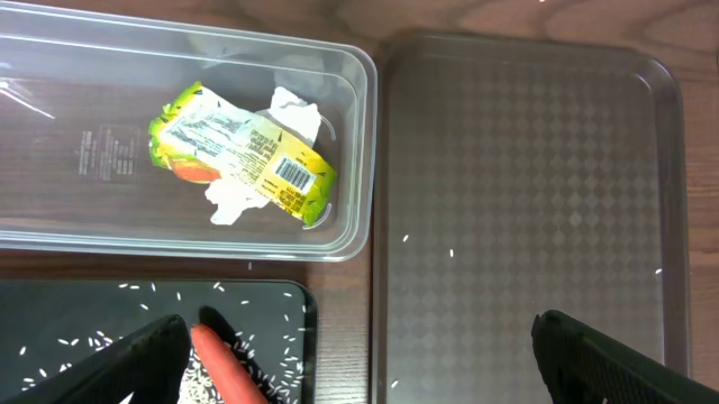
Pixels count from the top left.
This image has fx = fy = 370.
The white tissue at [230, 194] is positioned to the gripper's left.
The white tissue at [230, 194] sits 0.289 m from the camera.
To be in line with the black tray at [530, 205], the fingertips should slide 0.157 m to the right.
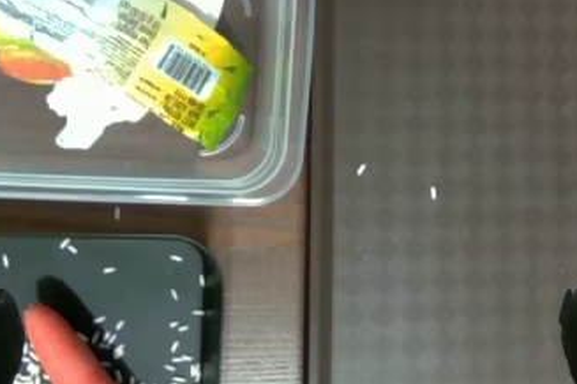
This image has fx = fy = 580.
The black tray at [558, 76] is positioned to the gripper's right.
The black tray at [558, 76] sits 0.341 m from the camera.
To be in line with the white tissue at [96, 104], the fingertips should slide 0.099 m to the left.
